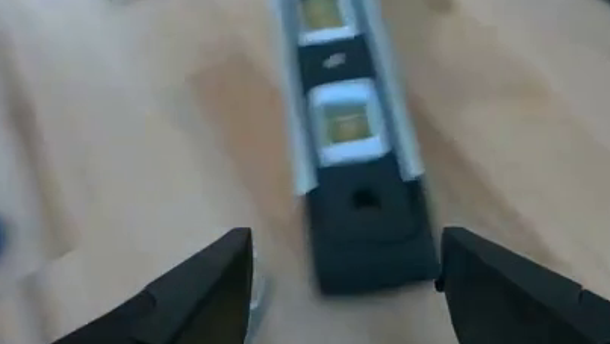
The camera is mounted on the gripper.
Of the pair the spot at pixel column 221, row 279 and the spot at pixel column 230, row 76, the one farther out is the spot at pixel column 230, row 76.
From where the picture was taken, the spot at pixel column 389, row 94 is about 17.3 centimeters away.
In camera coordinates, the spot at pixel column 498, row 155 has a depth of 17.5 centimeters.
